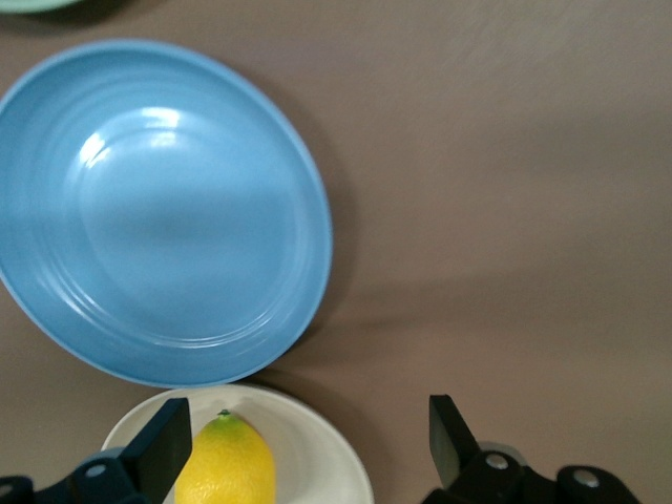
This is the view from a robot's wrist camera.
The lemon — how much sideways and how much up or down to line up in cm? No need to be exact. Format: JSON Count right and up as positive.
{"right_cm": -6, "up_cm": -8}
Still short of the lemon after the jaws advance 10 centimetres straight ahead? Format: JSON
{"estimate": false}
